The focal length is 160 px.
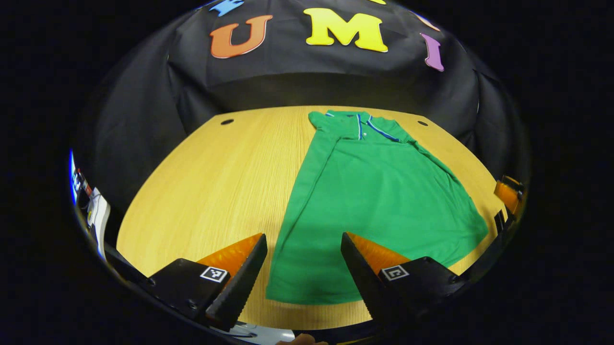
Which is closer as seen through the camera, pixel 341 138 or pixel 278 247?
pixel 278 247

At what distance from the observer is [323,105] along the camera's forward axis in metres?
0.59

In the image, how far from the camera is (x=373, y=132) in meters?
0.37

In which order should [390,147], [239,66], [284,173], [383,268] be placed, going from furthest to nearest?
[239,66], [390,147], [284,173], [383,268]

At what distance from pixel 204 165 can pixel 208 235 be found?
194mm

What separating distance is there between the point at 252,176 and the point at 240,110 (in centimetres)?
51.7

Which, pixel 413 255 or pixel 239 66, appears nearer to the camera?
pixel 413 255

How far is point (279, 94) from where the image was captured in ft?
1.78

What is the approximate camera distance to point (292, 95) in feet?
1.81

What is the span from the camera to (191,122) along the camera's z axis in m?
0.59

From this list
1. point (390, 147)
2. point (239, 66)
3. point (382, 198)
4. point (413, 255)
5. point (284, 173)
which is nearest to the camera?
point (413, 255)

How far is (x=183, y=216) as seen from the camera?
0.19m

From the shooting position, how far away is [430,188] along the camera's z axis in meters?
0.22

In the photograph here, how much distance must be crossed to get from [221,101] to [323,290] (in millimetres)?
787

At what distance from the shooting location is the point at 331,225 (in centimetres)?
18.5

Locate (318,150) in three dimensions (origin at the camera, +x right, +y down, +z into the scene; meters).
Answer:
(0.027, -0.060, 0.309)

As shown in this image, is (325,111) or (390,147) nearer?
(390,147)

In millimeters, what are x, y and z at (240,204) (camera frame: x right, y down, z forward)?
(-98, 49, 214)

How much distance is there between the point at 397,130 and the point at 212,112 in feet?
2.56

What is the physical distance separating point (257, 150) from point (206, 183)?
0.451 feet

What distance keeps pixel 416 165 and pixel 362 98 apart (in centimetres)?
45.0

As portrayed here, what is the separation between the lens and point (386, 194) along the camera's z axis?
8.49 inches

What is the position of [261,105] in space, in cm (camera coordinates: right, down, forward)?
(-19.0, -34.6, 58.1)
